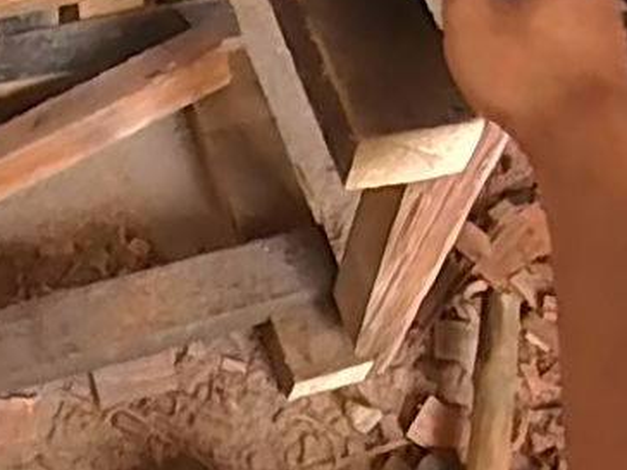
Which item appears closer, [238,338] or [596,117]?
[596,117]

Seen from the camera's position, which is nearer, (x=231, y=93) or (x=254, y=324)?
(x=254, y=324)

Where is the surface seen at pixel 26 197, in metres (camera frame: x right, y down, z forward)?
(-0.241, -0.031, 0.827)

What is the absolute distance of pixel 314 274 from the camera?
0.756 meters

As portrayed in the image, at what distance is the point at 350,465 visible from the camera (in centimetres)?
76.3

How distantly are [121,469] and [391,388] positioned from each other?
0.214 meters

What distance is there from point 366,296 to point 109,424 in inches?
9.05

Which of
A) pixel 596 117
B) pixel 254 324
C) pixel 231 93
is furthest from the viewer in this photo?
pixel 231 93

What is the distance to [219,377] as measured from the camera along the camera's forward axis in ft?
2.557

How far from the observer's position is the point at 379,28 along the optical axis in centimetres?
47.7

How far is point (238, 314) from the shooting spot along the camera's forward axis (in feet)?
2.463

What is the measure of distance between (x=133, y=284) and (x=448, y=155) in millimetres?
333

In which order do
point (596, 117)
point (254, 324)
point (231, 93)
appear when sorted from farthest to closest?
1. point (231, 93)
2. point (254, 324)
3. point (596, 117)

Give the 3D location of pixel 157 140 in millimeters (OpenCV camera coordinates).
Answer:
(-135, -81, 855)

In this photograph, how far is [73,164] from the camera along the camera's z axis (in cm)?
83.2

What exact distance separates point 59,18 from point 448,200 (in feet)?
1.472

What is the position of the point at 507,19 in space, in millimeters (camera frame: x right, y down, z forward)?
(71, -80, 376)

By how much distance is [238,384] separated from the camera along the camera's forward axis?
77.9 centimetres

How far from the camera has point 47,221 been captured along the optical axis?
822 millimetres

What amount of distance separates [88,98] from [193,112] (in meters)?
0.098

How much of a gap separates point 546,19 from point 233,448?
0.475 meters

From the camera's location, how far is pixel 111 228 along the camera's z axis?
822mm
